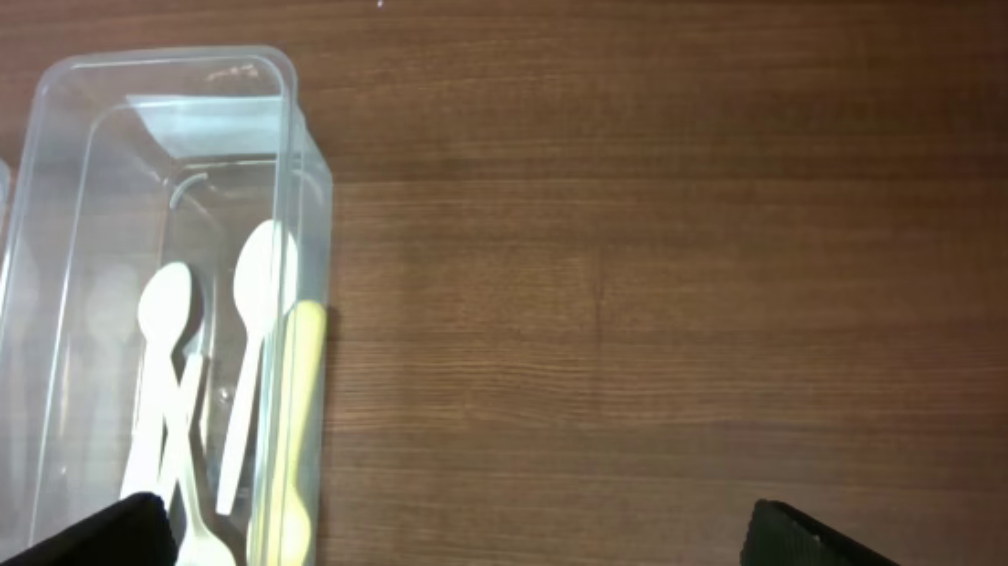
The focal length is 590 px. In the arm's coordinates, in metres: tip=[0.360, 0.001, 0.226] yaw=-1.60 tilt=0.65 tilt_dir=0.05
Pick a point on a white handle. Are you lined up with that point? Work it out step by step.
White handle: pixel (225, 492)
Spot straight below the gripper: (482, 467)
Offset right in the picture ≈ -0.146 m
Offset up in the picture ≈ -0.015 m
Picture right, in the arm's axes = (cos(yaw), sin(yaw)) = (cos(-1.60), sin(-1.60)) = (-0.029, -1.000)
Picture up, in the arm's axes = (-sin(yaw), cos(yaw)) = (1.000, -0.029)
Move = offset right · picture right + offset up · picture up = -0.146 · (-0.029, -1.000) + (-0.015) · (1.000, -0.029) = (-0.011, 0.146) m
Goal = tip + move = (0.360, 0.001) + (-0.011, 0.146) = (0.349, 0.147) m
Distance to move = √((-0.011)² + 0.146²) = 0.146 m
Lined up (within 0.02 m)? 0.146 ≥ 0.02, so no
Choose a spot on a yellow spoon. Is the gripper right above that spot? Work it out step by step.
Yellow spoon: pixel (289, 526)
Spot straight below the gripper: (482, 467)
Offset right in the picture ≈ -0.103 m
Offset up in the picture ≈ -0.031 m
Picture right, in the arm's axes = (cos(yaw), sin(yaw)) = (cos(-1.60), sin(-1.60)) = (-0.029, -1.000)
Picture up, in the arm's axes = (-sin(yaw), cos(yaw)) = (1.000, -0.029)
Move = offset right · picture right + offset up · picture up = -0.103 · (-0.029, -1.000) + (-0.031) · (1.000, -0.029) = (-0.028, 0.104) m
Goal = tip + move = (0.360, 0.001) + (-0.028, 0.104) = (0.332, 0.105) m
Distance to move = √((-0.028)² + 0.104²) = 0.108 m
Lined up (within 0.02 m)? 0.108 ≥ 0.02, so no
